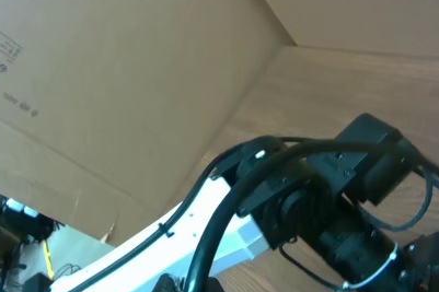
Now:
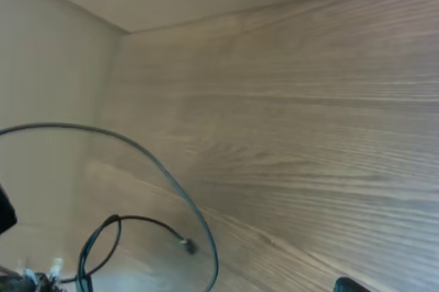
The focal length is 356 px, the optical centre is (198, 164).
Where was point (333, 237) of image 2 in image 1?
out of view
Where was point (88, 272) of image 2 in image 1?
hidden
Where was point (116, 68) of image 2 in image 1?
[270, 75]
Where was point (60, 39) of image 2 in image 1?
[235, 30]
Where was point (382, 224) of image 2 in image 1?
out of view
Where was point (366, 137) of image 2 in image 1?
out of view
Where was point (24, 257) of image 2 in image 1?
[116, 227]
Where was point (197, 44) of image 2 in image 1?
[396, 79]
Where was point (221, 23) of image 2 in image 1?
[438, 66]
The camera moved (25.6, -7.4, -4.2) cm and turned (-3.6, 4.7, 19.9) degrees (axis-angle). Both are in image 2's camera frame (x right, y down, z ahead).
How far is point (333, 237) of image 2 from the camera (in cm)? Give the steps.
In image 1: out of view, so can't triangulate
Estimated depth: about 46.0 cm
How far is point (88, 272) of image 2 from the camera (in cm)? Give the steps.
In image 1: hidden, so can't triangulate
Estimated depth: about 91.1 cm
